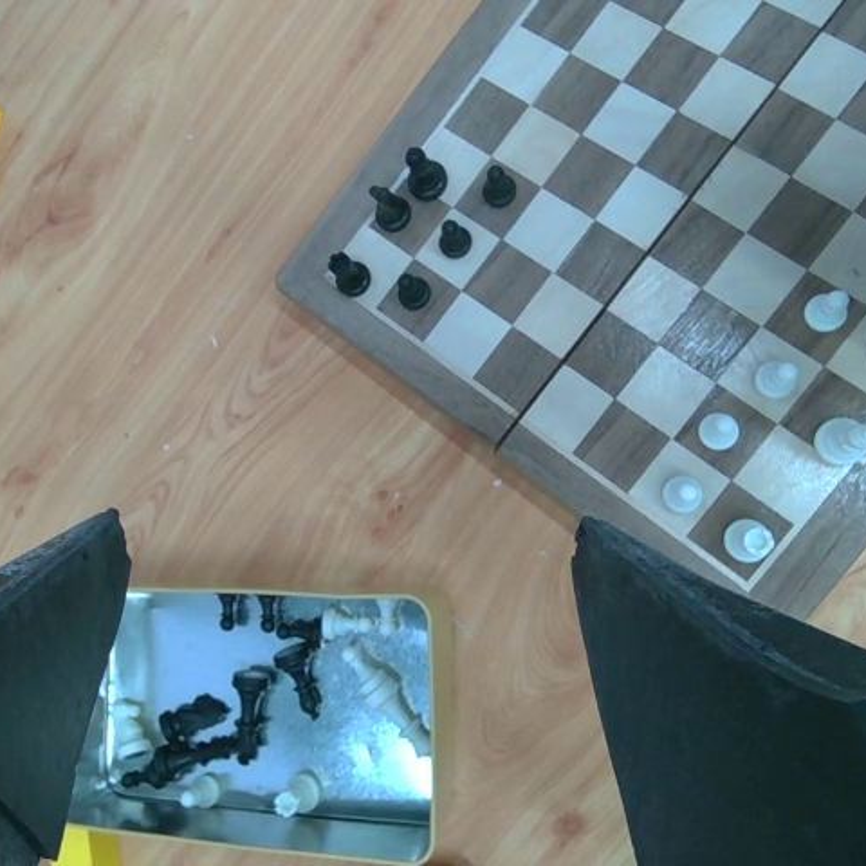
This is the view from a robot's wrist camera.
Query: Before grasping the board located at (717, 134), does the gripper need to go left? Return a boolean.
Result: false
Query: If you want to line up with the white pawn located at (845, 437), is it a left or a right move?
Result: The white pawn located at (845, 437)? right.
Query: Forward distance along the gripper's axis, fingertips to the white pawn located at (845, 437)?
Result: 120 millimeters from the fingertips.
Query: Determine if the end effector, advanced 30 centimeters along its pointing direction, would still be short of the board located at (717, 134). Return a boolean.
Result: false
